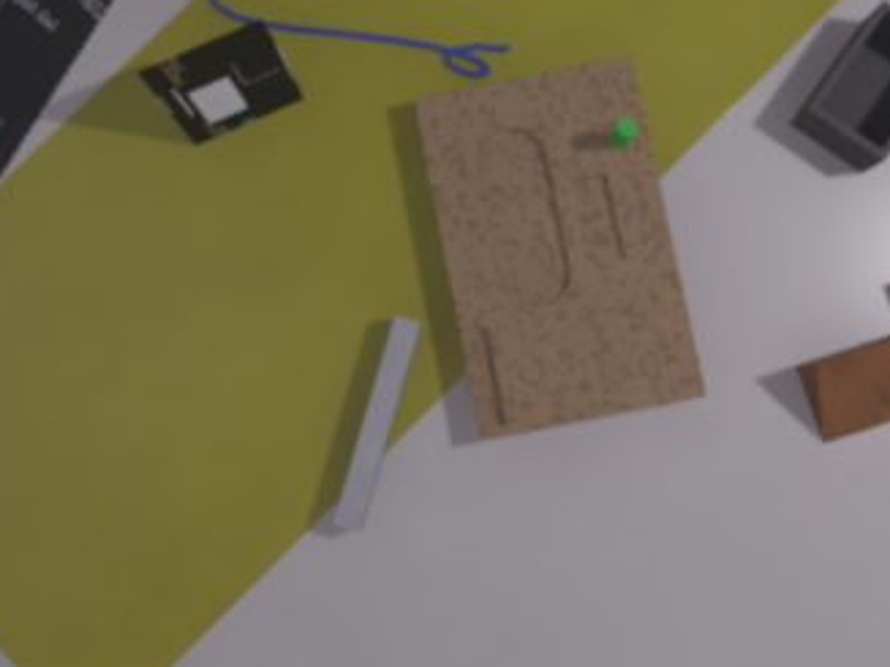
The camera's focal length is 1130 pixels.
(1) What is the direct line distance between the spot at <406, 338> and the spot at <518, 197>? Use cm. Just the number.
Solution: 9.8
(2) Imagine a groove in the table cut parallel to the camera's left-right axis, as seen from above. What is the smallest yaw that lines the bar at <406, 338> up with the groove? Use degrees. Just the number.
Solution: 74
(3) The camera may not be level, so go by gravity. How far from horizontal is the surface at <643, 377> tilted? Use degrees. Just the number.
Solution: 0
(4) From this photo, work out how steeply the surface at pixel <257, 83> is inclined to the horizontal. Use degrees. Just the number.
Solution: 77
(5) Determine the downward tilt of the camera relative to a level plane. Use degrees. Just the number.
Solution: 87
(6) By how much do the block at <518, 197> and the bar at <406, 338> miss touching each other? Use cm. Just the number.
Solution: 1.9
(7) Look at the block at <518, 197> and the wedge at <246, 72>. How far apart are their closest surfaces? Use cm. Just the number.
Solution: 6.3
